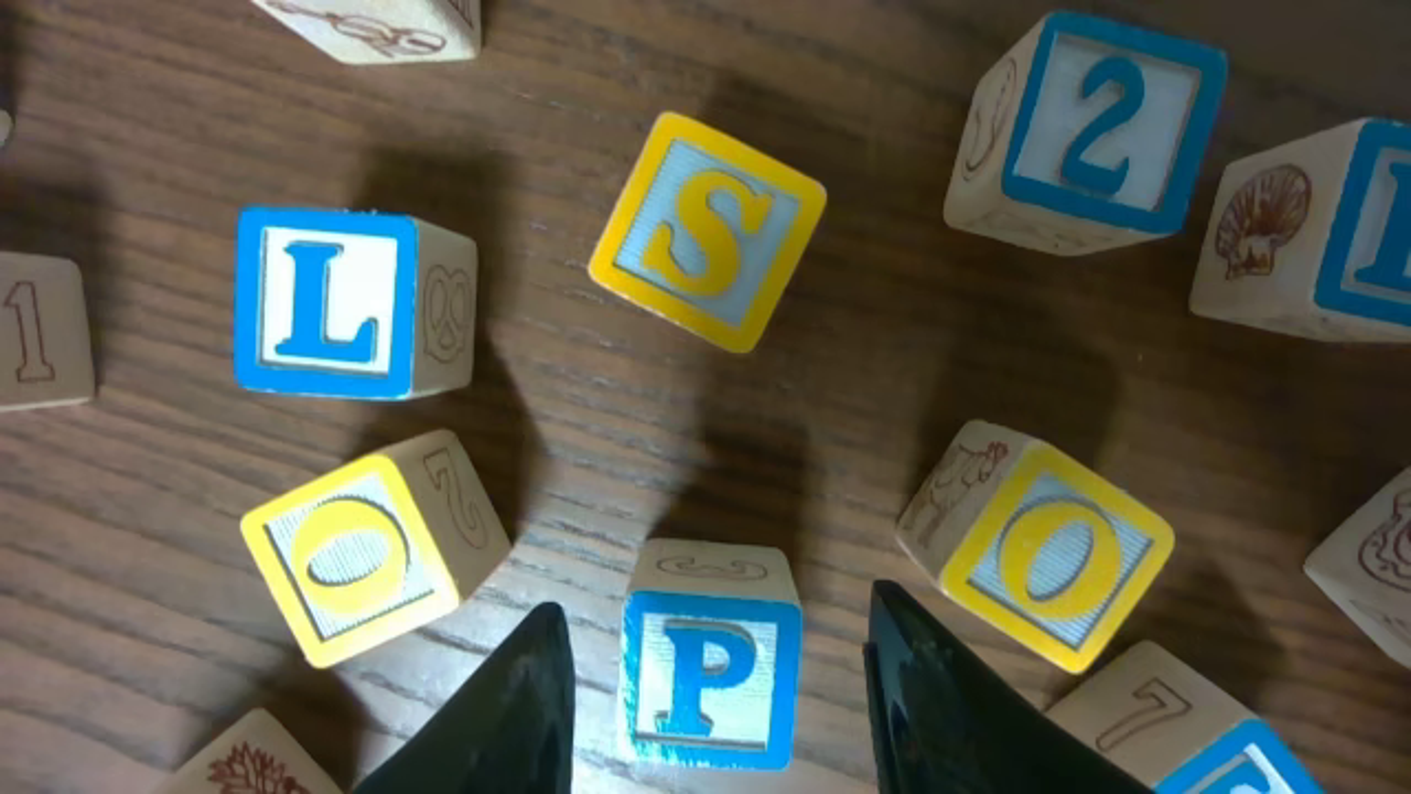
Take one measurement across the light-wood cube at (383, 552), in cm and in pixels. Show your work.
Physical span ≈ 2.9 cm
Edge pixels: (343, 469), (417, 624)
Apparent span = √((417 - 343)² + (624 - 469)²) = 172 px
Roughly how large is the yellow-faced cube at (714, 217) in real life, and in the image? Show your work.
Physical span ≈ 2.9 cm
Edge pixels: (665, 316), (749, 148)
Apparent span = √((749 - 665)² + (316 - 148)²) = 188 px
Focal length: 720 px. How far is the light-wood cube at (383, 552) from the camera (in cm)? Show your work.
Distance from the camera = focal length × physical span / apparent span = 720 × 2.9 / 172 = 12.1 cm
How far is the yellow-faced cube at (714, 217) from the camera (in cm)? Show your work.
Distance from the camera = focal length × physical span / apparent span = 720 × 2.9 / 188 = 11.1 cm
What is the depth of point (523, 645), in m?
0.08
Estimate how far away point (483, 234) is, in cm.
14.4
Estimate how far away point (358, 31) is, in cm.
12.5
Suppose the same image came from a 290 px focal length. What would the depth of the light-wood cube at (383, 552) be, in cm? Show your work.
Distance from the camera = focal length × physical span / apparent span = 290 × 2.9 / 172 = 4.9 cm
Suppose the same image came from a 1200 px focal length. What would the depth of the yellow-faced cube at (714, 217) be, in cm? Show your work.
Distance from the camera = focal length × physical span / apparent span = 1200 × 2.9 / 188 = 18.5 cm
